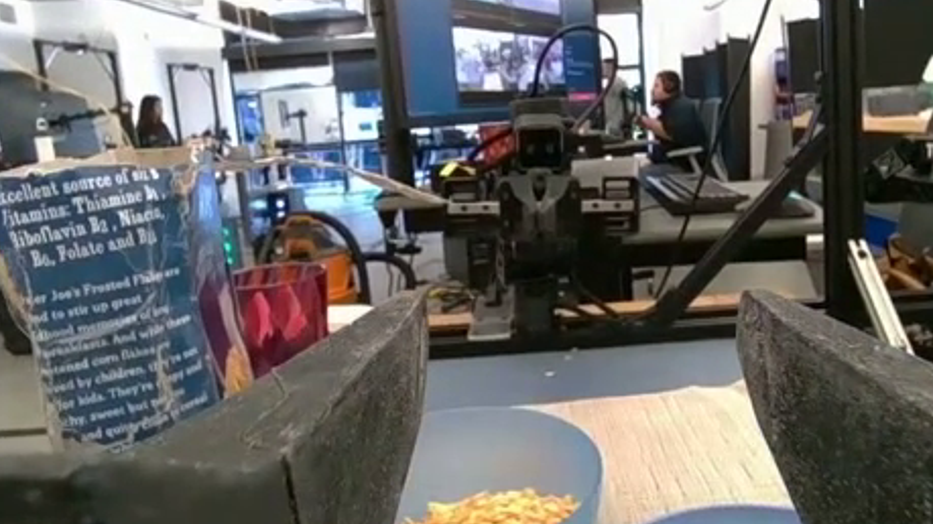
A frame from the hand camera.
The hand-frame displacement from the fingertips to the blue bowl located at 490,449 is 4 centimeters to the left, 26 centimeters down and 28 centimeters forward.
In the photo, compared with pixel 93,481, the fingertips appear higher.
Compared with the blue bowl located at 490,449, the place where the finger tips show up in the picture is higher.
